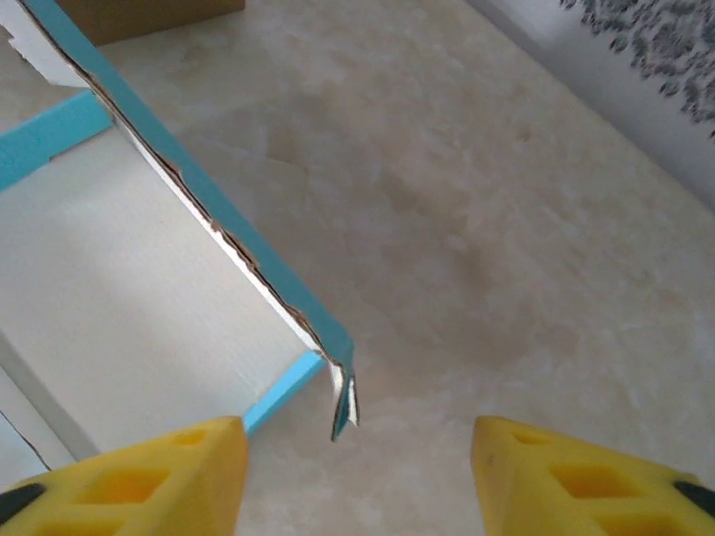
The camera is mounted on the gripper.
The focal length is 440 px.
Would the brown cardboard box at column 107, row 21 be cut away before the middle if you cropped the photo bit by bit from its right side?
No.

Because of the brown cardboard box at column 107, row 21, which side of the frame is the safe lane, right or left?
Right.

